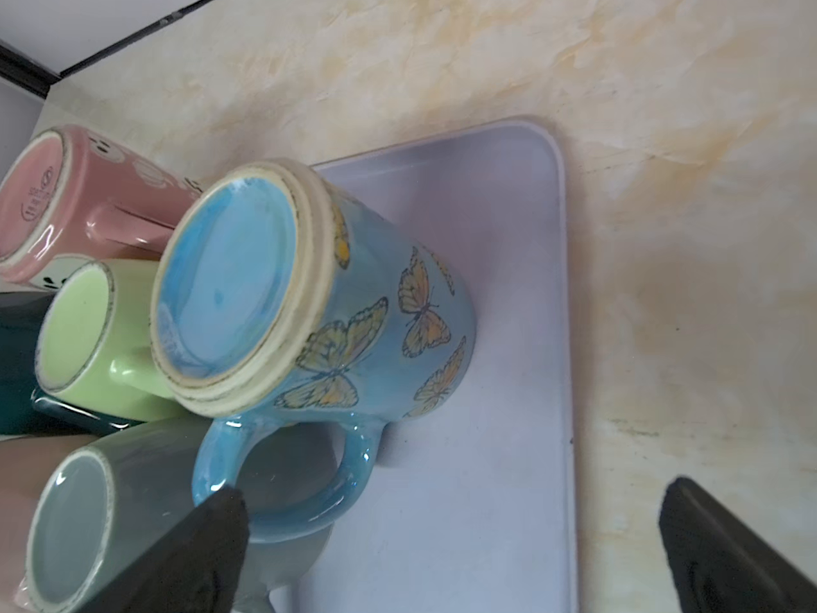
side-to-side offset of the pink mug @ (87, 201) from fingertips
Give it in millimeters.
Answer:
Close to 189 mm left.
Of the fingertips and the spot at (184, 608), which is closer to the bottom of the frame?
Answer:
The spot at (184, 608) is closer to the bottom edge than the fingertips.
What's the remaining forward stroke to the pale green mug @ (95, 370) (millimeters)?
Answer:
Around 83 mm forward.
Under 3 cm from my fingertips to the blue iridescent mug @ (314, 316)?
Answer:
No.
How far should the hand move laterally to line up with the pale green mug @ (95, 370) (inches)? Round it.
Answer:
That's 6 in left.
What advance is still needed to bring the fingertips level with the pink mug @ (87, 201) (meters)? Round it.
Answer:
I'd say 0.15 m.
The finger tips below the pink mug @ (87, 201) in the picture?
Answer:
Yes.
